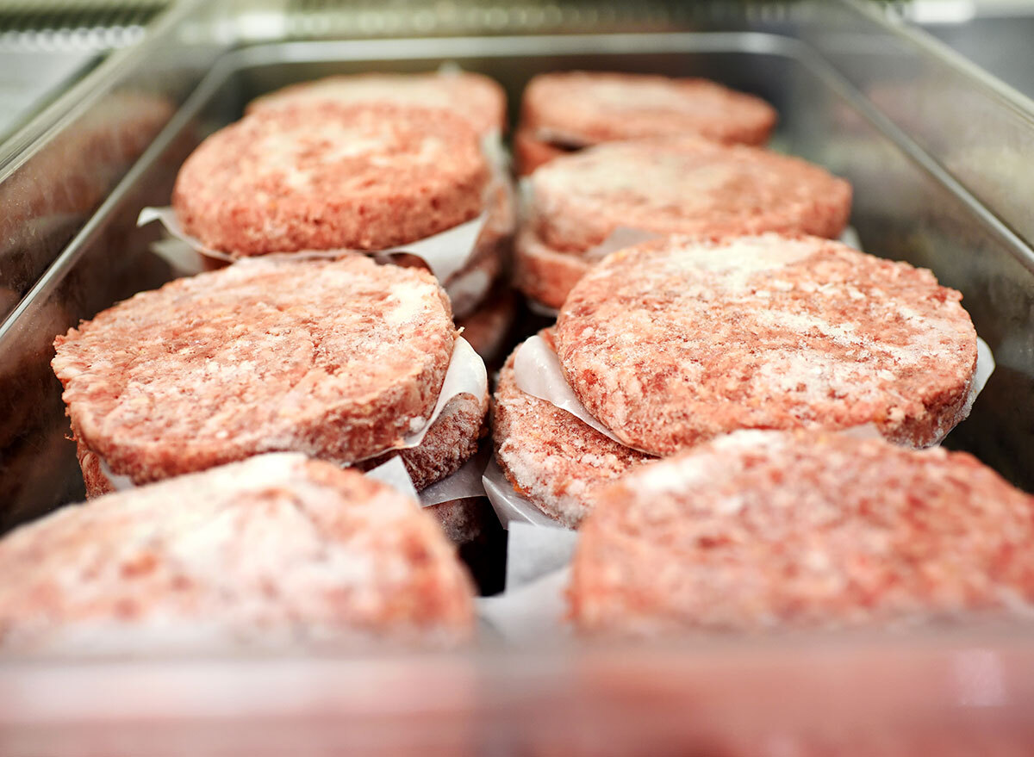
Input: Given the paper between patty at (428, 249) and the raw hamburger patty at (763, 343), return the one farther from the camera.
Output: the paper between patty
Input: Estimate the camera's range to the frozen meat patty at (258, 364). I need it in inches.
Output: 13.4 in
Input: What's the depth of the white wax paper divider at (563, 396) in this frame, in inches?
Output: 14.3 in
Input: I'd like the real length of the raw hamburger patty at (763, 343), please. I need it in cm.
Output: 11.7 cm
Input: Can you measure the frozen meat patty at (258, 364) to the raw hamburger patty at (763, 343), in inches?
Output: 5.5 in
